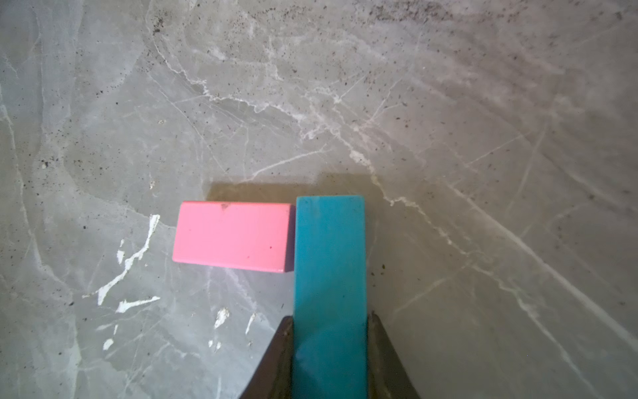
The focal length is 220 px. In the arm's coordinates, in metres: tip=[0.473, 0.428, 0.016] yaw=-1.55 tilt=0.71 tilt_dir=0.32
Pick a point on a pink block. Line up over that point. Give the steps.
Pink block: at (229, 234)
Going straight down, the gripper lands at: (327, 329)
Gap right in the image ≈ -0.042 m
Gap up in the image ≈ 0.037 m
Image right, in the arm's axes = (cos(yaw), sin(yaw)) = (cos(-1.55), sin(-1.55)) = (0.021, -1.000)
Image up, in the arm's axes = (-sin(yaw), cos(yaw)) = (1.000, 0.021)
Move = gap right × image right + gap up × image up = -0.042 × (0.021, -1.000) + 0.037 × (1.000, 0.021) = (0.036, 0.043) m
Target = tip + move = (0.473, 0.428) + (0.036, 0.043) = (0.509, 0.471) m
Distance to move = √(0.036² + 0.043²) = 0.056 m
Lined up before moving (within 0.02 m)? 0.056 ≥ 0.02, so no
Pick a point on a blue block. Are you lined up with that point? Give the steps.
Blue block: at (331, 308)
Going straight down, the gripper lands at: (327, 329)
Gap right in the image ≈ 0.005 m
Gap up in the image ≈ 0.011 m
Image right, in the arm's axes = (cos(yaw), sin(yaw)) = (cos(-1.55), sin(-1.55)) = (0.021, -1.000)
Image up, in the arm's axes = (-sin(yaw), cos(yaw)) = (1.000, 0.021)
Move = gap right × image right + gap up × image up = 0.005 × (0.021, -1.000) + 0.011 × (1.000, 0.021) = (0.011, -0.005) m
Target = tip + move = (0.473, 0.428) + (0.011, -0.005) = (0.484, 0.423) m
Distance to move = √(0.011² + (-0.005)²) = 0.012 m
Lined up (within 0.02 m)? 0.012 < 0.02, so yes
